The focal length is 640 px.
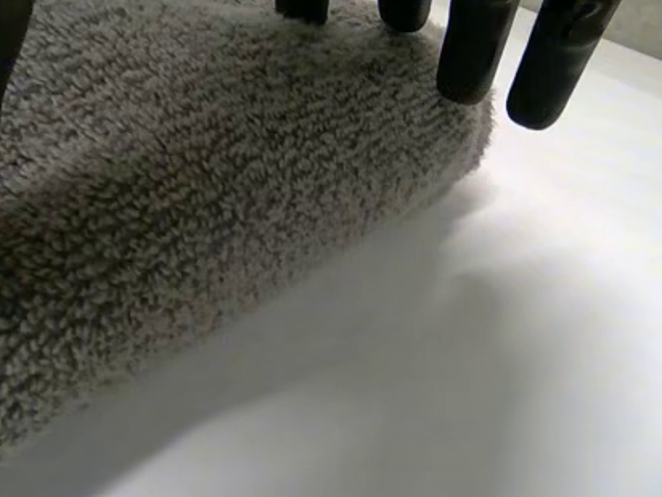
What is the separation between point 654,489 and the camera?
5.88 inches

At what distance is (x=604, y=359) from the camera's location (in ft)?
0.62

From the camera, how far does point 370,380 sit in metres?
0.15

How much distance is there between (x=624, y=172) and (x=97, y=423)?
29.8 centimetres

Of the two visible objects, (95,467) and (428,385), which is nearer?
(95,467)

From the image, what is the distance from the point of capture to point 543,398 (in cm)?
16.6

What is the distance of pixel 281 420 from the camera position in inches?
5.47

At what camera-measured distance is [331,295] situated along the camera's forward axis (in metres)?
0.18

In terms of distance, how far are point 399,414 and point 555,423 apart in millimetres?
41

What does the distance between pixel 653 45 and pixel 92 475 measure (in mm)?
650

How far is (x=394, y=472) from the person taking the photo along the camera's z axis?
0.13 metres

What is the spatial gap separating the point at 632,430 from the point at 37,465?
0.14m

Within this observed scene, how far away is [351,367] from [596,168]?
0.748 feet

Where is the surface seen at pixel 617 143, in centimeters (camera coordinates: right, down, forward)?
(16.2, -5.9, 37.4)

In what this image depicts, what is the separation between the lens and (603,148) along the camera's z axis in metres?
0.36

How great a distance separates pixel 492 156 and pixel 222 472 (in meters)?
0.22

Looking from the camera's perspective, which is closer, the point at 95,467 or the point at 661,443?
the point at 95,467

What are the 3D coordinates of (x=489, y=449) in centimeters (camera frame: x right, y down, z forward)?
(3.5, 4.5, 14.5)

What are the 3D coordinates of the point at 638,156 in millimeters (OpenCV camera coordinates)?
(169, -50, 363)

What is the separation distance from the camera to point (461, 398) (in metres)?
0.16
